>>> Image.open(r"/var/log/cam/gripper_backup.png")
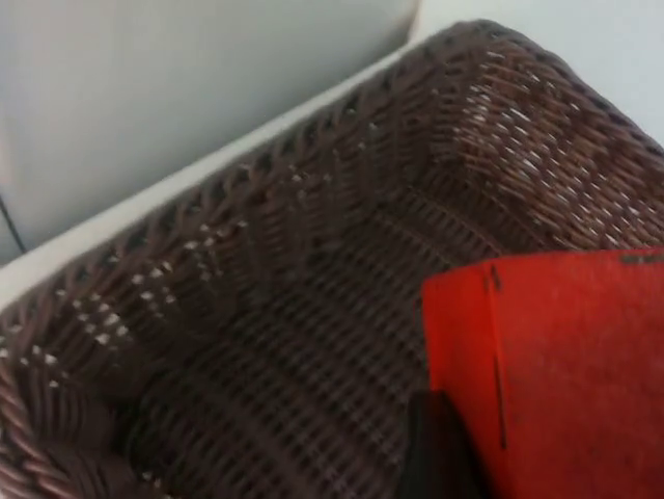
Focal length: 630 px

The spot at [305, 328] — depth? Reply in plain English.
From where the picture was taken, the spot at [305, 328] is about 11.1 in away.

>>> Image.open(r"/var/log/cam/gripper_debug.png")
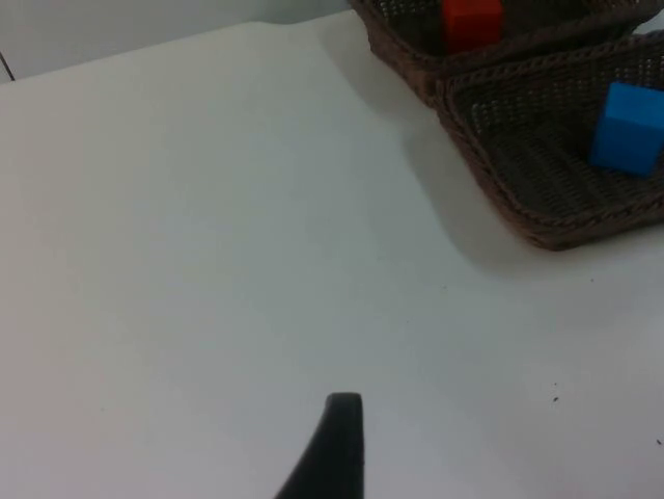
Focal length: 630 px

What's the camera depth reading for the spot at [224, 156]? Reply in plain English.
In this image, the depth of the spot at [224, 156] is roughly 23.7 in.

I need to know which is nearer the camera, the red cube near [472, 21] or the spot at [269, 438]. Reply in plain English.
Of the red cube near [472, 21] and the spot at [269, 438], the lower depth value goes to the spot at [269, 438].

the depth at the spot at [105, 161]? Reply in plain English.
The distance from the camera to the spot at [105, 161] is 23.9 in.

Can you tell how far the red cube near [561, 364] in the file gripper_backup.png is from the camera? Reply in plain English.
The camera is separated from the red cube near [561, 364] in the file gripper_backup.png by 3.3 in.

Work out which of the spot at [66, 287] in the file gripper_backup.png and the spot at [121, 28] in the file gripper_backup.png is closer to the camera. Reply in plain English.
Looking at the spot at [66, 287] in the file gripper_backup.png and the spot at [121, 28] in the file gripper_backup.png, what sits nearer the lens is the spot at [66, 287] in the file gripper_backup.png.

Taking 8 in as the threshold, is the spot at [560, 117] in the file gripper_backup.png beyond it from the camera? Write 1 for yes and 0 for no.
1

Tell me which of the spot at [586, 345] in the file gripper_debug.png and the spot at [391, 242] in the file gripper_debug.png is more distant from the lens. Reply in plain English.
Measured from the camera, the farther of the spot at [586, 345] in the file gripper_debug.png and the spot at [391, 242] in the file gripper_debug.png is the spot at [391, 242] in the file gripper_debug.png.

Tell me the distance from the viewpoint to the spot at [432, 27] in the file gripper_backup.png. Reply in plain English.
Relative to the camera, the spot at [432, 27] in the file gripper_backup.png sits at a depth of 16.1 in.

